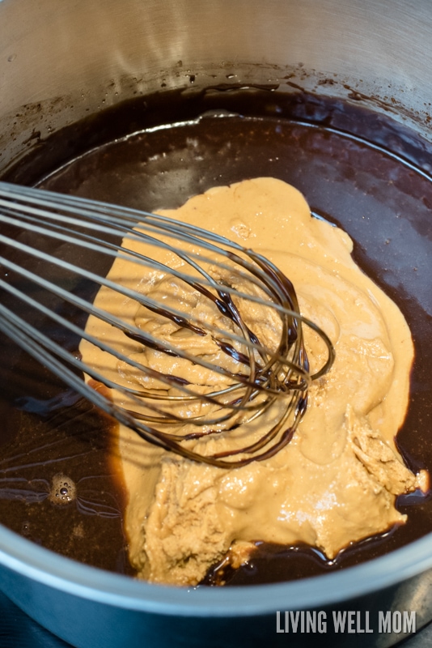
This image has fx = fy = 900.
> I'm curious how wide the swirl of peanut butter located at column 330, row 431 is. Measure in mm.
108 millimeters
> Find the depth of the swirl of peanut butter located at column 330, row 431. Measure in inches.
10.7 inches
